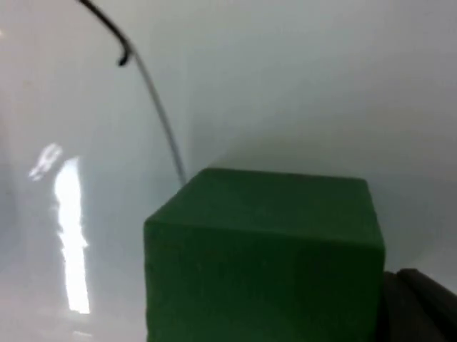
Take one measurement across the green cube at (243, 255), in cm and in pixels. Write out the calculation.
True size ≈ 5.4 cm
Edge pixels: (145, 255), (384, 255)
Size in the image = 384 - 145 = 239 px
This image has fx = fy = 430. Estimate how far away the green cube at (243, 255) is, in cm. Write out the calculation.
Depth = focal length * true size / size in the image = 430 * 5.4 / 239 = 9.7 cm
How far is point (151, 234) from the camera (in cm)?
10.3
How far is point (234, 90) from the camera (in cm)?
13.6
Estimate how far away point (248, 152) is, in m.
0.140
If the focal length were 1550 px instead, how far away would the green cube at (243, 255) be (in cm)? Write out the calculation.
Depth = focal length * true size / size in the image = 1550 * 5.4 / 239 = 35.0 cm
